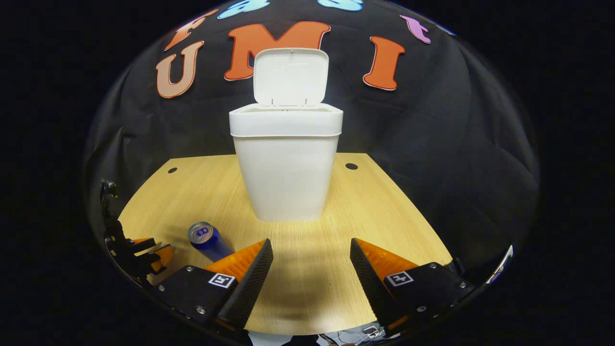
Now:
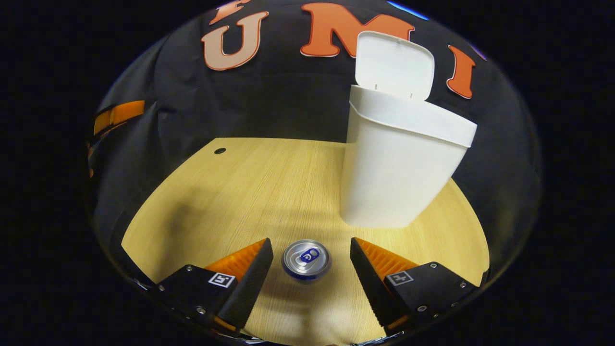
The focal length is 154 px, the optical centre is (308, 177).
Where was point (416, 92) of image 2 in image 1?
[310, 96]
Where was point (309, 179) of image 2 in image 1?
[234, 187]
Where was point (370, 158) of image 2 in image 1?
[244, 164]
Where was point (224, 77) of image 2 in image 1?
[170, 104]
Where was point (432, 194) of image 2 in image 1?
[320, 186]
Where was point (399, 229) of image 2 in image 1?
[309, 223]
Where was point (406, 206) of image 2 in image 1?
[298, 200]
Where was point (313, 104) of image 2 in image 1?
hidden
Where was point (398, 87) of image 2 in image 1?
[294, 96]
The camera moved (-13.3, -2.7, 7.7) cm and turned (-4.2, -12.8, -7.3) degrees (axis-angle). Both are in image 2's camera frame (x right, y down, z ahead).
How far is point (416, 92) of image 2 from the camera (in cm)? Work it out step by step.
In image 1: (310, 96)
Lens distortion: too large to triangulate
Estimated depth ≈ 23.7 cm
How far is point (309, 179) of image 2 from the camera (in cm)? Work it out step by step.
In image 1: (234, 187)
Lens distortion: too large to triangulate
Estimated depth ≈ 41.8 cm
